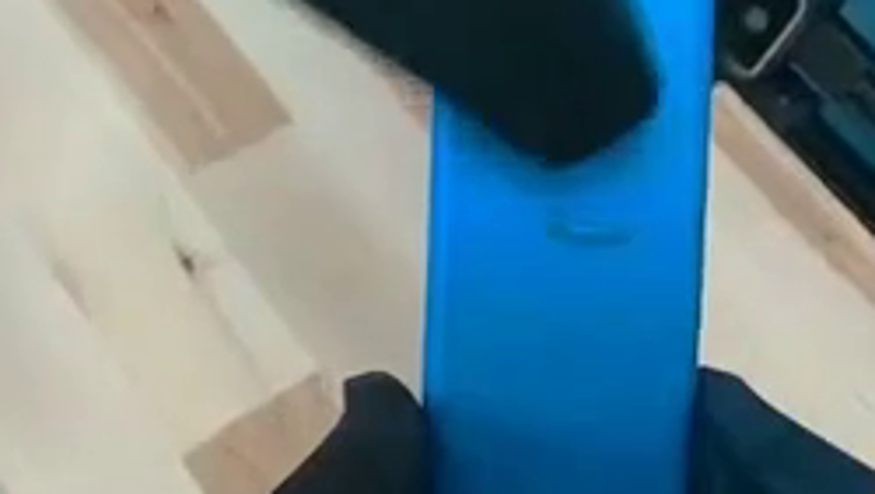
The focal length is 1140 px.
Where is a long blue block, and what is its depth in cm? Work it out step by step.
Pixel: (561, 247)
Endpoints: (429, 309), (698, 323)
Size in pixels = √((698 − 429)² + (323 − 309)²) = 269 px
Actual size ≈ 2.3 cm
Depth = focal length × actual size ÷ size in pixels = 1140 × 2.3 ÷ 269 = 9.7 cm
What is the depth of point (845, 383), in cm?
35.6
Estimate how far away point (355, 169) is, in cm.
35.9
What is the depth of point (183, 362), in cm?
31.9
